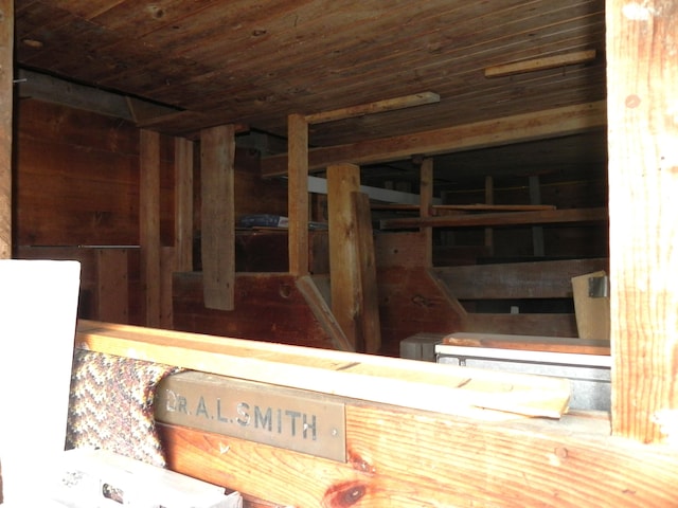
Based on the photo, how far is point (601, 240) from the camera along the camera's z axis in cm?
650

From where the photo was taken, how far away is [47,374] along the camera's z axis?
3.39ft

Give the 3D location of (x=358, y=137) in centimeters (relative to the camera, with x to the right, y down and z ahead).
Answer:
(14, -81, 379)

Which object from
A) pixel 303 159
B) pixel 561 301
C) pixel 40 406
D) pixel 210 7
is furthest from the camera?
pixel 561 301

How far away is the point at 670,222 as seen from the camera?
0.61m

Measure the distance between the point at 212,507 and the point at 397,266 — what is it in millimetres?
3101

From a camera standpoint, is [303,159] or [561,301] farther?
[561,301]

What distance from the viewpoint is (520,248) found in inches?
281

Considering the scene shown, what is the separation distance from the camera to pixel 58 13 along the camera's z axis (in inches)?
75.2

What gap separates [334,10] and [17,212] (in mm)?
2068

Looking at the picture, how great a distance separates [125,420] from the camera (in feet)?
3.30

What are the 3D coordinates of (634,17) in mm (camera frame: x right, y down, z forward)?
(338, -271, 630)

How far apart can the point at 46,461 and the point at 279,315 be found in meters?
2.18

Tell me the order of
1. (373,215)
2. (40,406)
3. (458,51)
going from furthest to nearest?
1. (373,215)
2. (458,51)
3. (40,406)

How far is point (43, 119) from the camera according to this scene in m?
3.10

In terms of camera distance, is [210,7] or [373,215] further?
[373,215]

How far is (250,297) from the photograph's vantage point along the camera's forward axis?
3.29 m

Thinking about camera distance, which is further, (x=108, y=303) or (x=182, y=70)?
(x=108, y=303)

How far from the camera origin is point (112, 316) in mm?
3482

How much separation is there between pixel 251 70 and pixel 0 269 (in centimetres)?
171

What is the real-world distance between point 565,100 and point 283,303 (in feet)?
6.22

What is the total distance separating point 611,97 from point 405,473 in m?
0.55

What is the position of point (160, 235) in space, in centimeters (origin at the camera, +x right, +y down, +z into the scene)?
(-120, -12, 371)
